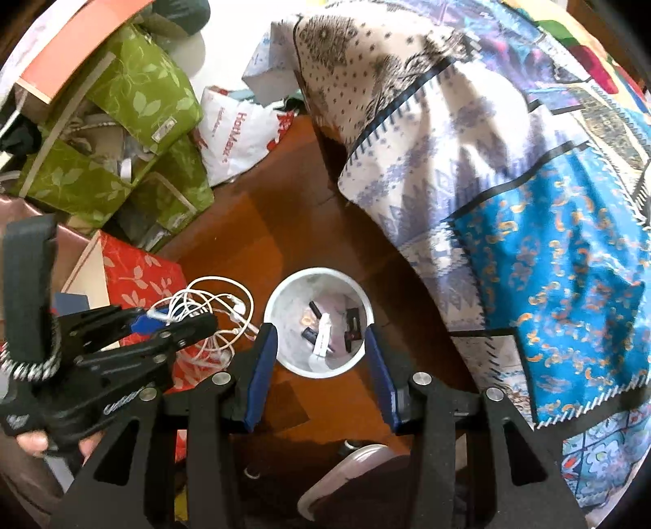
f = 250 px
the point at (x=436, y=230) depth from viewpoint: 8.5 in
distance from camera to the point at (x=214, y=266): 27.6 in
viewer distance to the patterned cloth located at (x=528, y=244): 5.7 in
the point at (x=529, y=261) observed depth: 5.7 in
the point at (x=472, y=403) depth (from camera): 2.5 in
